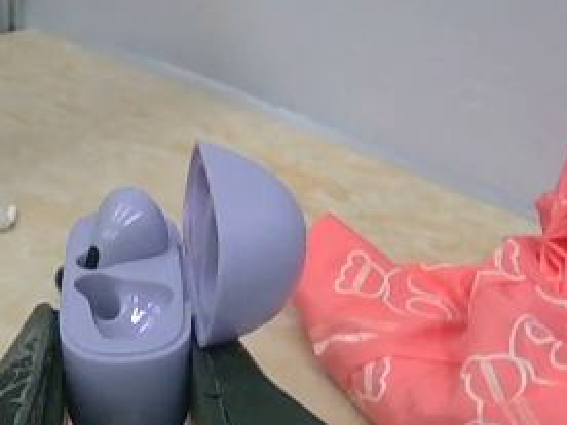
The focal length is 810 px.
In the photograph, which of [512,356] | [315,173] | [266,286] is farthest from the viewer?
[315,173]

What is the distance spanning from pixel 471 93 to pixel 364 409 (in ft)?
1.128

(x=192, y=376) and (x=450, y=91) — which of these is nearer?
(x=192, y=376)

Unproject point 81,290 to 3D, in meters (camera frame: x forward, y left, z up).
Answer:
(0.130, 0.034, -0.013)

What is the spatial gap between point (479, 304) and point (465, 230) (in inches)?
9.21

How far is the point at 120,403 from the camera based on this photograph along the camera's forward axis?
115 mm

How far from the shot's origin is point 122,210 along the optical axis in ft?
0.458

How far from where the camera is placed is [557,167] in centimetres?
65.5

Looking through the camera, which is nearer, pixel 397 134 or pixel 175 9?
pixel 397 134

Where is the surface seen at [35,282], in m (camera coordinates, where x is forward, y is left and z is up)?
(0.486, 0.154, -0.044)

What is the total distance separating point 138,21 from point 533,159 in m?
0.430

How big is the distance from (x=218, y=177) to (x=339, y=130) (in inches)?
25.07

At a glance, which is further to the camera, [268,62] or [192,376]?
[268,62]

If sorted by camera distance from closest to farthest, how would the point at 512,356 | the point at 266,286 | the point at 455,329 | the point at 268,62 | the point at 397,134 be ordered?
the point at 266,286 → the point at 512,356 → the point at 455,329 → the point at 397,134 → the point at 268,62

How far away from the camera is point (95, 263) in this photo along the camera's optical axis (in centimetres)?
13.6

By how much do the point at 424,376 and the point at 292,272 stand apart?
0.288 m

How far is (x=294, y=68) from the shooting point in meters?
0.767

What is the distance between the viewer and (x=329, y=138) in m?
0.752

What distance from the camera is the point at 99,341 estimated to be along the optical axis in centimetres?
11.5

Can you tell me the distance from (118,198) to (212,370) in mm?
44

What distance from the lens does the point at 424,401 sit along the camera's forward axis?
0.381 metres

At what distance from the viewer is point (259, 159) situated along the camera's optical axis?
2.272 feet

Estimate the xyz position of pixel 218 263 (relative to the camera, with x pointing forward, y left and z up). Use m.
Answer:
(0.119, 0.010, -0.008)
